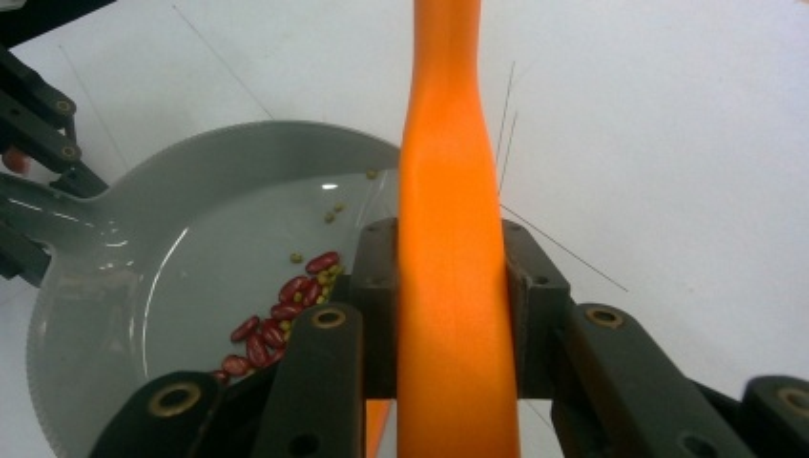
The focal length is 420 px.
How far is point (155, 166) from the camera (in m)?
0.203
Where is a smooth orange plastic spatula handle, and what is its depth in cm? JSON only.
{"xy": [456, 390], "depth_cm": 7.3}
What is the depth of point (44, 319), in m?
0.171
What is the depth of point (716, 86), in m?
0.234
